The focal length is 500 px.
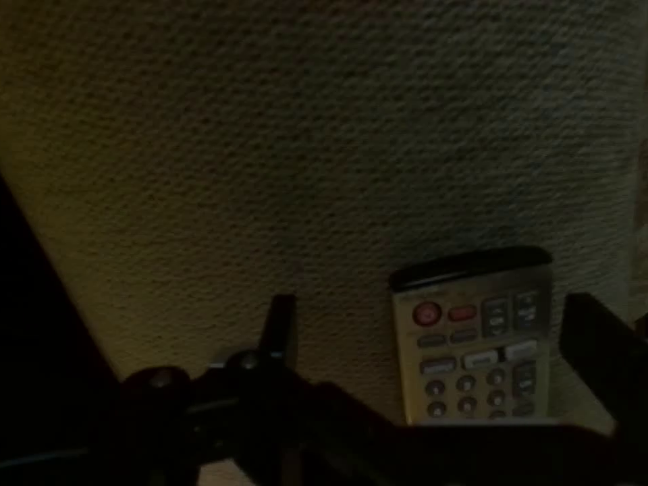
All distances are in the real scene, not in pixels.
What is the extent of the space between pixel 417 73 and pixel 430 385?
9.9 cm

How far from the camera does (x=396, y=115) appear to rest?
0.127 m

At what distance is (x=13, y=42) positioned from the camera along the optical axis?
13.1 centimetres

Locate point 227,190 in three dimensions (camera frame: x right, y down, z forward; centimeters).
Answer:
(-2.7, -1.5, 13.8)

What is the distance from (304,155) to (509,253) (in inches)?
2.68

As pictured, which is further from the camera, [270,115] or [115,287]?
[115,287]

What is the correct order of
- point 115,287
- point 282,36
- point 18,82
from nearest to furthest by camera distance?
point 282,36 < point 18,82 < point 115,287

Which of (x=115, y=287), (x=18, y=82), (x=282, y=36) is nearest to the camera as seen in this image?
(x=282, y=36)

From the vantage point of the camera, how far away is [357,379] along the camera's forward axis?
16.5 centimetres

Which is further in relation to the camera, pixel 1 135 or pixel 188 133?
pixel 1 135

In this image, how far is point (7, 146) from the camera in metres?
0.159

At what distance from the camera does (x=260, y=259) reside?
14.6 cm

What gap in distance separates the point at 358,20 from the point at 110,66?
0.063 m

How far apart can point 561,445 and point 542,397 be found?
0.098 meters

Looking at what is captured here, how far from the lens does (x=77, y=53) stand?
127mm

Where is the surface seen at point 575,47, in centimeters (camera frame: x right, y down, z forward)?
(6.8, -5.3, 13.2)

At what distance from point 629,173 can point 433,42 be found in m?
0.090

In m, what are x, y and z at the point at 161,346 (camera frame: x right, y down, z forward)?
(-0.057, 0.037, 0.177)

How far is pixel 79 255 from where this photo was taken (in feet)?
0.563

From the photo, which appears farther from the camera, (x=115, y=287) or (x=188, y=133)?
(x=115, y=287)

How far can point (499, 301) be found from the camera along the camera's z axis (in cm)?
15.0

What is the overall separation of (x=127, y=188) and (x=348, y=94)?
70 mm

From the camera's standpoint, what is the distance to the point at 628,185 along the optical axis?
16.6 centimetres
